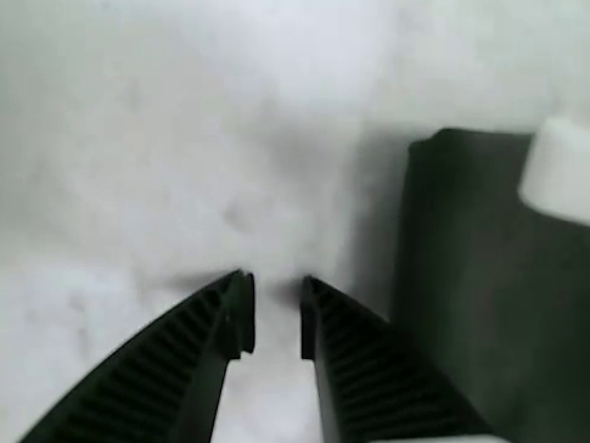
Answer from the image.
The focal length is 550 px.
Input: What's the z-distance of the surface at (453, 438) from the camera, in cm?
Output: 8.1
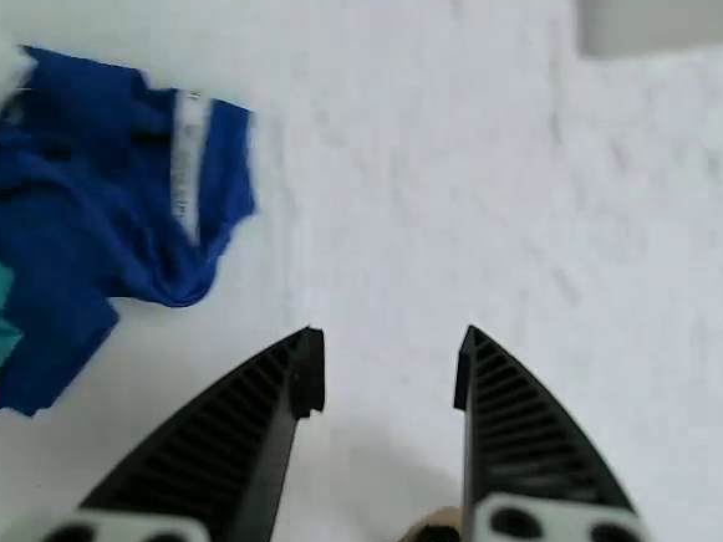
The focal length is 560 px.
Input: What's the z-distance of the crumpled blue shirt seen at (102, 206) from the camera, in cm?
Output: 21.0
